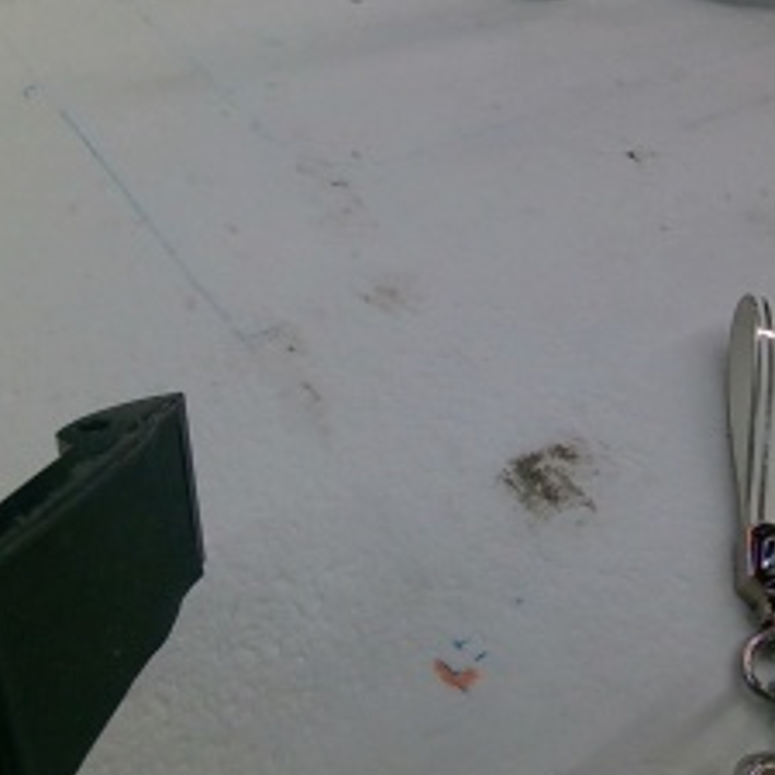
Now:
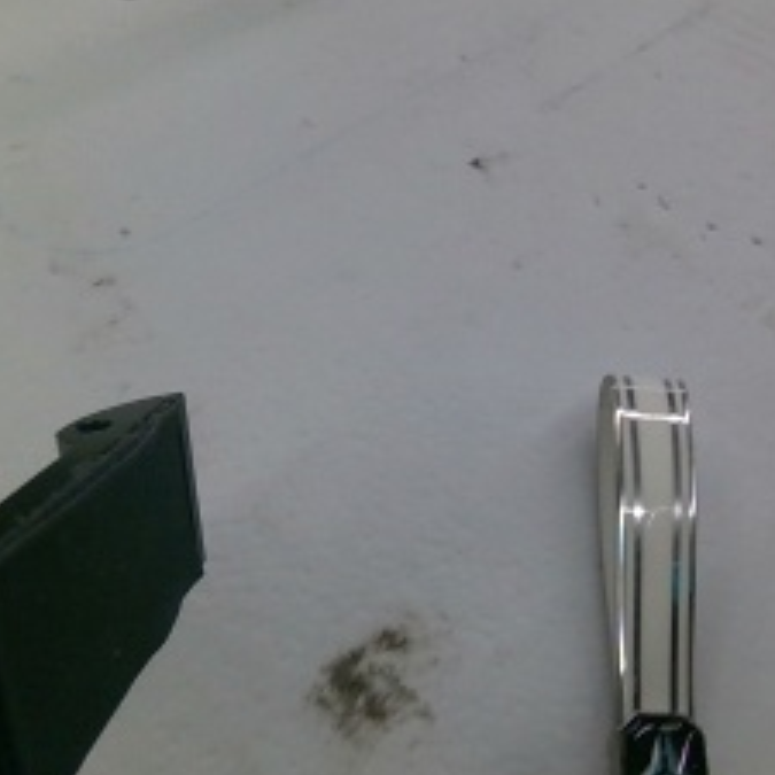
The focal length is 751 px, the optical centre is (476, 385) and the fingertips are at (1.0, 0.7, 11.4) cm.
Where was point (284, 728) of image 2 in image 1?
[479, 494]
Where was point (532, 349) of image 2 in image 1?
[676, 285]
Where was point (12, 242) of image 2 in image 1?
[268, 146]
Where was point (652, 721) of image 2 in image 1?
[774, 530]
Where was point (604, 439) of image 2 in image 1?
[737, 350]
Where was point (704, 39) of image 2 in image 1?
out of view
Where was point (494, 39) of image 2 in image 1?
[645, 75]
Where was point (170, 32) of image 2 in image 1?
[388, 29]
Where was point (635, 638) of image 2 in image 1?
[761, 480]
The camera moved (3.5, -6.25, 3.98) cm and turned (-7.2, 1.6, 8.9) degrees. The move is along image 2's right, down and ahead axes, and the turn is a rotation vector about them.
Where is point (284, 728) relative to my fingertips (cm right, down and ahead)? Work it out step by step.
In image 1: (479, 494)
Lens distortion: small
Without the rotation = (479, 494) rotated by (7.2, -1.6, -8.9) degrees = (468, 399)
Shift in y = 399 - 728 = -329 px
Pixels from centre = 399 - 385 = 14 px
Depth = (focal length × move down - pixels from centre × move ahead) / shift = (751 × (-6.25) - 14 × 3.98) / (-329) = (-4693.75 - 55.72) / (-329) = -4749.47 / (-329) = 14.4 cm
Right of the camera = (x - centre x) × depth / focal length = (284 - 476) × 14.4 / 751 = -3.7 cm
Down from the camera = (y - centre y) × depth / focal length = (728 - 385) × 14.4 / 751 = 6.6 cm
Offset = (right, down, depth) - fingertips = (-3.7, 6.6, 14.4) - (1.0, 0.7, 11.4) = (-4.7, 5.9, 3.0) cm
Would the fingertips close on that exact spot? no
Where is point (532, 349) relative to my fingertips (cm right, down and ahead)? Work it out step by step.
In image 1: (676, 285)
Lens distortion: small
Without the rotation = (676, 285) rotated by (7.2, -1.6, -8.9) degrees = (633, 159)
Shift in y = 159 - 349 = -190 px
Pixels from centre = 159 - 385 = -226 px
Depth = (focal length × move down - pixels from centre × move ahead) / shift = (751 × (-6.25) - (-226) × 3.98) / (-190) = (-4693.75 - (-899.48)) / (-190) = -3794.27 / (-190) = 20.0 cm
Right of the camera = (x - centre x) × depth / focal length = (532 - 476) × 20.0 / 751 = 1.5 cm
Down from the camera = (y - centre y) × depth / focal length = (349 - 385) × 20.0 / 751 = -1.0 cm
Offset = (right, down, depth) - fingertips = (1.5, -1.0, 20.0) - (1.0, 0.7, 11.4) = (0.5, -1.7, 8.6) cm
Would the fingertips close on that exact spot? no
